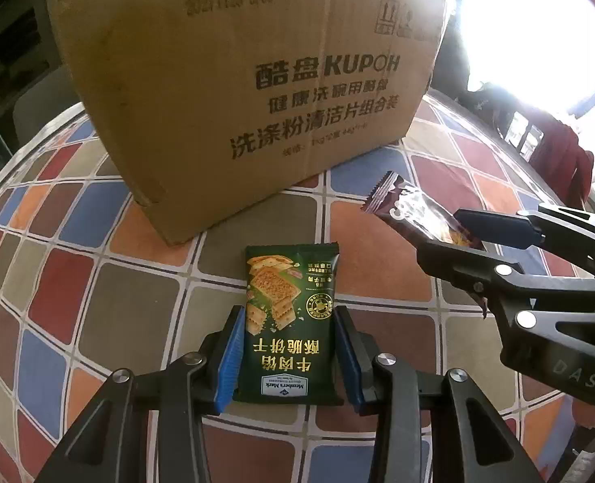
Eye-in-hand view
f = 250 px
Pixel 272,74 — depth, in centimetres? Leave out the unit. 9.1
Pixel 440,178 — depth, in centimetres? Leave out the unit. 19.6
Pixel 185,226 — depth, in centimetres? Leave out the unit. 13.3
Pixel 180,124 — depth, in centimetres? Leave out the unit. 8.5
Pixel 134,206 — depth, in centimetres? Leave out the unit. 16.3
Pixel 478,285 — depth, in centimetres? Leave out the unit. 8.1
